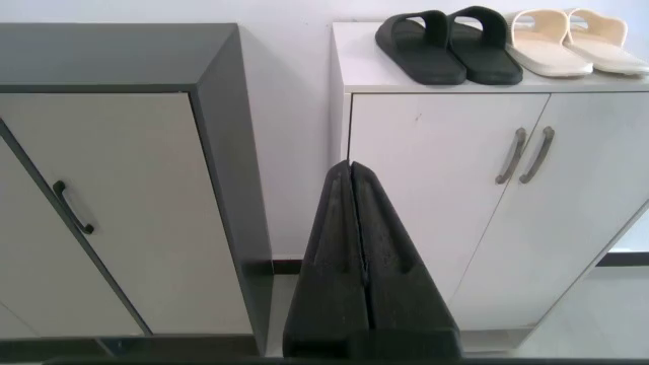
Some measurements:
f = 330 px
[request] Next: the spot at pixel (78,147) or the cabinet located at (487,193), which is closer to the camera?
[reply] The spot at pixel (78,147), I think.
